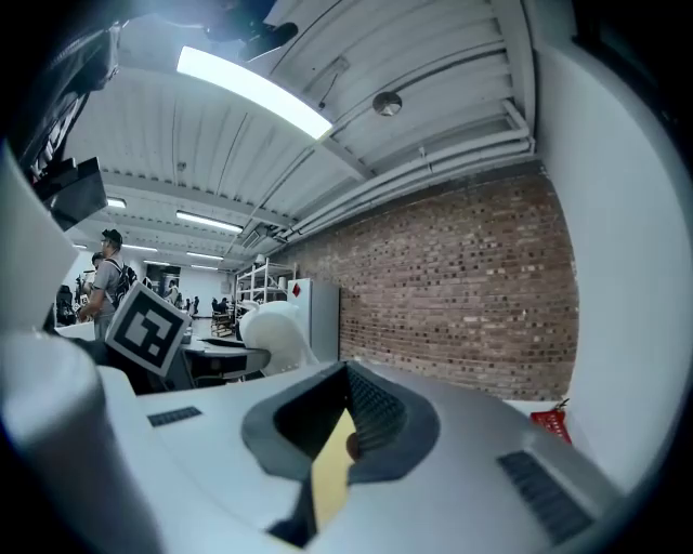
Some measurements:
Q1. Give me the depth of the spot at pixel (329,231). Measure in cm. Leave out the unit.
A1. 258.4

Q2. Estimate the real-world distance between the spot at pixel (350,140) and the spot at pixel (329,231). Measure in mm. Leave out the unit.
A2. 1413

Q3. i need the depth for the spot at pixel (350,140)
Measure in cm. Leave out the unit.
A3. 134.9

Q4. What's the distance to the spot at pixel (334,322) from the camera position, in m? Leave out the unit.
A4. 2.112

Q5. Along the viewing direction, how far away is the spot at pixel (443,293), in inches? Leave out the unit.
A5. 55.0

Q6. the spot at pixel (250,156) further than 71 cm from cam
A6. yes

